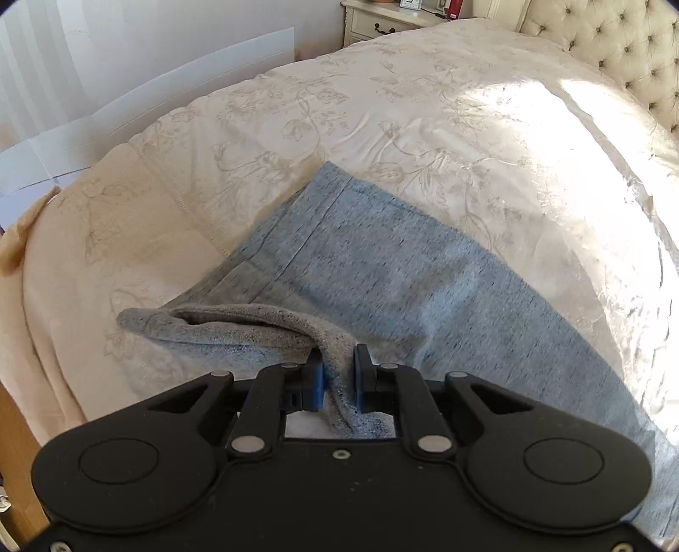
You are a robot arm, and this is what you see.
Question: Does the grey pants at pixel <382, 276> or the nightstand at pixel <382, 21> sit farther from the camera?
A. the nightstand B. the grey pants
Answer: A. the nightstand

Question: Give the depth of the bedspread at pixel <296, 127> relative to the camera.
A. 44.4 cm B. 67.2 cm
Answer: A. 44.4 cm

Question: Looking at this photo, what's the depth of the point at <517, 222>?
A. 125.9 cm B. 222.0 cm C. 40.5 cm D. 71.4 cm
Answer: C. 40.5 cm

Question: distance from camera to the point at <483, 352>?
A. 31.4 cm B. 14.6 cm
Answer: A. 31.4 cm

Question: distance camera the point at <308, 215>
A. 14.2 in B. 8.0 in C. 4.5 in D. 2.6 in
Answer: A. 14.2 in

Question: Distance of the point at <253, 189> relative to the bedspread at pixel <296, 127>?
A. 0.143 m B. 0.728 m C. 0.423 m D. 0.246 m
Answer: A. 0.143 m

